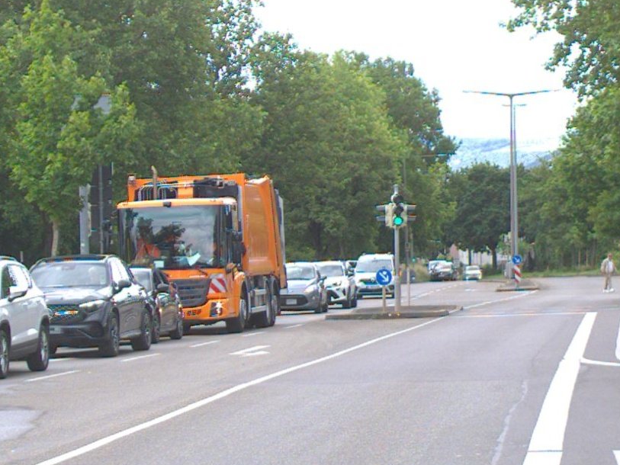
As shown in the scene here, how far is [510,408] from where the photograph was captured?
23.3 meters

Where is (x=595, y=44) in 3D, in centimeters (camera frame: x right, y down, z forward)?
(806, -528, 7426)

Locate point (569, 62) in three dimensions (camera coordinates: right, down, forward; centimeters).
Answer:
(743, -483, 7536)

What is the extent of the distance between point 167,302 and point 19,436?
23991 mm

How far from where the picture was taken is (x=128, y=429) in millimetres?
21369

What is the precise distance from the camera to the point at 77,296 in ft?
135

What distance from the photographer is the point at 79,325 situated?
40.9 metres

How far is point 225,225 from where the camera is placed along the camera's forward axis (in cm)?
5481

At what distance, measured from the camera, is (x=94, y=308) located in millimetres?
41097

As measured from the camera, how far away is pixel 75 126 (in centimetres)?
6186

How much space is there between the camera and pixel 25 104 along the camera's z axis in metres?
54.5

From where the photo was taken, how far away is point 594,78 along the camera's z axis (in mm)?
74899

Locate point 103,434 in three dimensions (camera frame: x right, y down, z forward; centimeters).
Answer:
(-163, 159, 2059)
